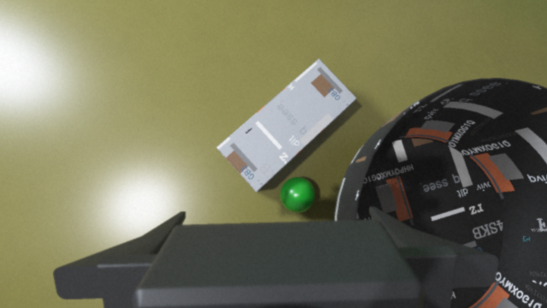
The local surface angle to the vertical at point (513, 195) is 23 degrees.
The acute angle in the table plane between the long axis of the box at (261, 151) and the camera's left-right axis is 43 degrees.
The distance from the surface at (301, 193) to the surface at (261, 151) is 6 cm.
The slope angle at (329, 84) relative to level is 0 degrees.
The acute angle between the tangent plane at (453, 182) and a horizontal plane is 0 degrees.
